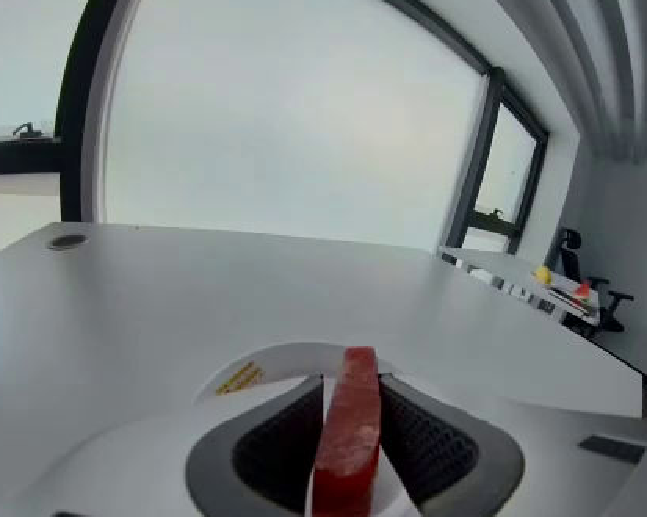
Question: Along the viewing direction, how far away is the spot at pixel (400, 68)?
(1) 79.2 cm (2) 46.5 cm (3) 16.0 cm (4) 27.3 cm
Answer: (1) 79.2 cm

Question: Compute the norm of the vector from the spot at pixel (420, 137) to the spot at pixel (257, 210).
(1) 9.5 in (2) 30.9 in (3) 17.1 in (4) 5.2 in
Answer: (2) 30.9 in

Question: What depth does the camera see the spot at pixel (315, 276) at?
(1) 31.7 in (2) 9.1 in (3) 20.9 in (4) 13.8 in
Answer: (4) 13.8 in

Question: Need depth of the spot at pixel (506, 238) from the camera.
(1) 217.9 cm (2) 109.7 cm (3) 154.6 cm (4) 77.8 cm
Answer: (3) 154.6 cm

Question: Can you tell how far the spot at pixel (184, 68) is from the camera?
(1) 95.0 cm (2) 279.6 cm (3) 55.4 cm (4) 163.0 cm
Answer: (3) 55.4 cm

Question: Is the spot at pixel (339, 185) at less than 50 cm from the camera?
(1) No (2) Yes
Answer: (1) No

